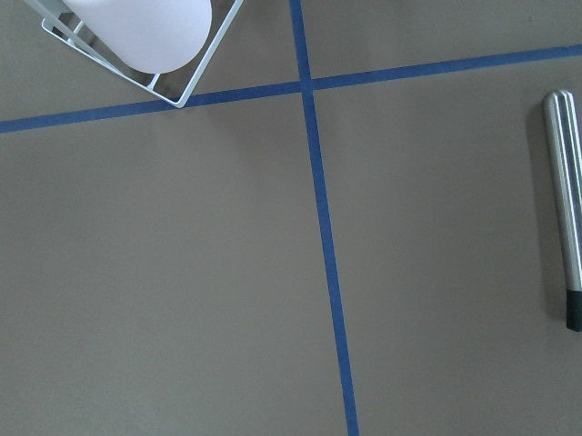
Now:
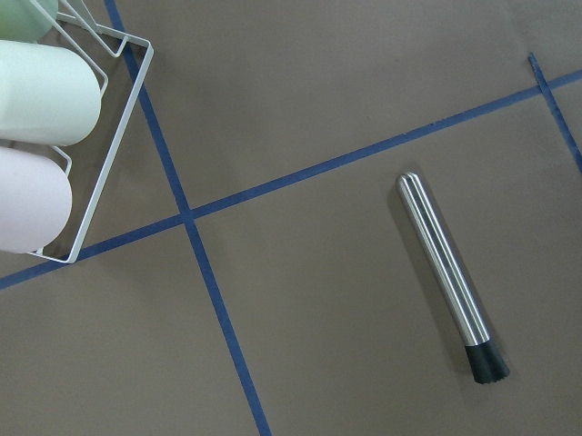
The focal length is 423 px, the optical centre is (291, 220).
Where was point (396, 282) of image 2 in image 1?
[511, 207]
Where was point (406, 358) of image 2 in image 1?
[500, 287]
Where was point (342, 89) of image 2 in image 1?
out of view
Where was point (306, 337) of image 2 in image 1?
[401, 240]
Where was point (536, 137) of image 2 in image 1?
out of view
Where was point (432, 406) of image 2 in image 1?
[513, 341]
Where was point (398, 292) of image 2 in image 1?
[511, 219]
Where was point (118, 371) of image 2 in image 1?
[207, 228]
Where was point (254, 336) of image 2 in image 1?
[348, 226]
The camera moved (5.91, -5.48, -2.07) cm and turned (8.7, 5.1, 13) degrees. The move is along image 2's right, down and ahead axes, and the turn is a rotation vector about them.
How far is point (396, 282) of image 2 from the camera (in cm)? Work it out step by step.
Same point in image 1: (511, 207)
Lens distortion: small
Without the rotation = (511, 207) rotated by (-8.7, -5.1, -13) degrees = (464, 227)
Shift in x = 464 − 396 = 68 px
Pixels from centre = 464 − 291 = 173 px
Depth = (focal length × move right − pixels from centre × move ahead) ÷ shift = (423 × 5.91 − 173 × (-2.07)) ÷ 68 = (2499.93 − (-358.11)) ÷ 68 = 2858.04 ÷ 68 = 42.0 cm
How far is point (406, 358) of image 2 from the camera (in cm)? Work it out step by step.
Same point in image 1: (500, 287)
Lens distortion: small
Without the rotation = (500, 287) rotated by (-8.7, -5.1, -13) degrees = (477, 306)
Shift in x = 477 − 406 = 71 px
Pixels from centre = 477 − 291 = 186 px
Depth = (focal length × move right − pixels from centre × move ahead) ÷ shift = (423 × 5.91 − 186 × (-2.07)) ÷ 71 = (2499.93 − (-385.02)) ÷ 71 = 2884.95 ÷ 71 = 40.6 cm
